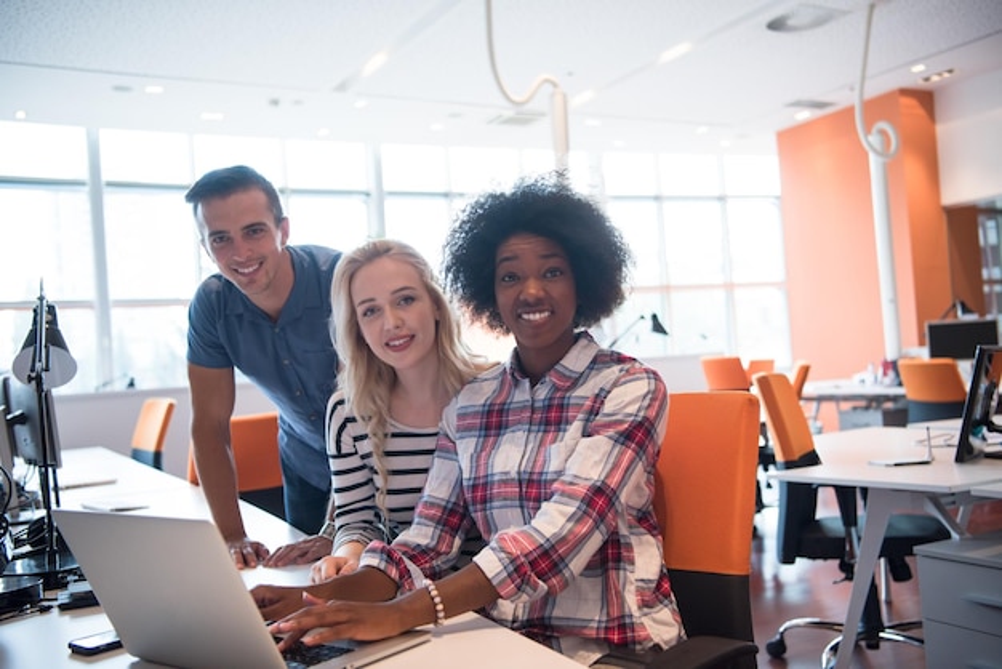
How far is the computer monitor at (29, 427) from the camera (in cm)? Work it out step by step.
Endpoints: (0, 379), (60, 467)
Physical span ~ 32.9 cm
Span in pixels = sqrt((60 - 0)**2 + (467 - 379)**2) = 107 px
Focal length ~ 880 px
Depth = focal length * physical span / span in pixels = 880 * 32.9 / 107 = 270.6 cm
